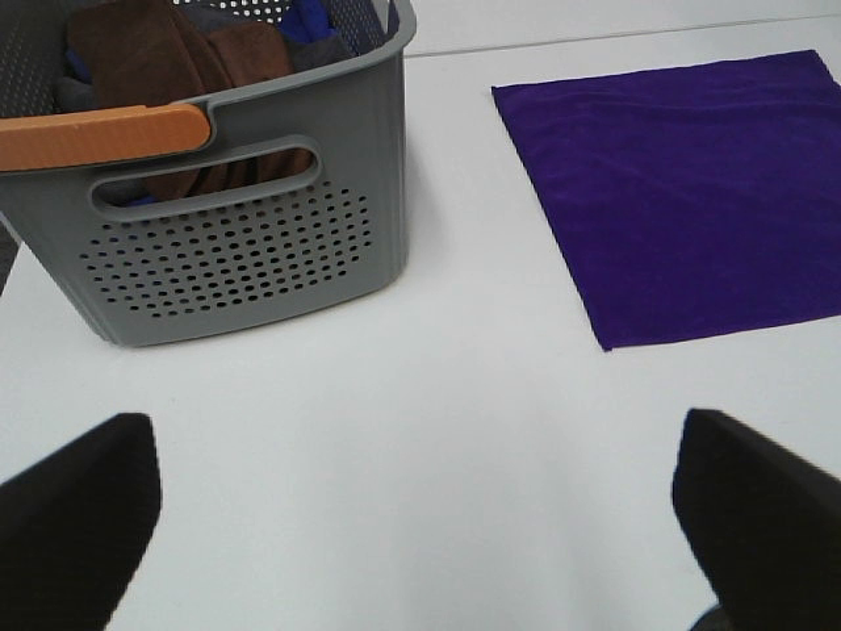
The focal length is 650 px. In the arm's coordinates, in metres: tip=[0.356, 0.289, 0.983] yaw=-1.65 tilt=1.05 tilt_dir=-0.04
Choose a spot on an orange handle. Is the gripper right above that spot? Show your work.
Orange handle: pixel (107, 136)
Where the gripper would land: below the picture
Error right in the picture ≈ -0.147 m
Error up in the picture ≈ 0.196 m
Picture right, in the arm's axes = (cos(yaw), sin(yaw)) = (cos(-1.65), sin(-1.65)) = (-0.079, -0.997)
Picture up, in the arm's axes = (-sin(yaw), cos(yaw)) = (0.997, -0.079)
Move = error right · picture right + error up · picture up = -0.147 · (-0.079, -0.997) + 0.196 · (0.997, -0.079) = (0.207, 0.131) m
Target = tip + move = (0.356, 0.289) + (0.207, 0.131) = (0.563, 0.420) m
Length of the move = √(0.207² + 0.131²) = 0.245 m
Lined up (within 0.02 m)? 0.245 ≥ 0.02, so no
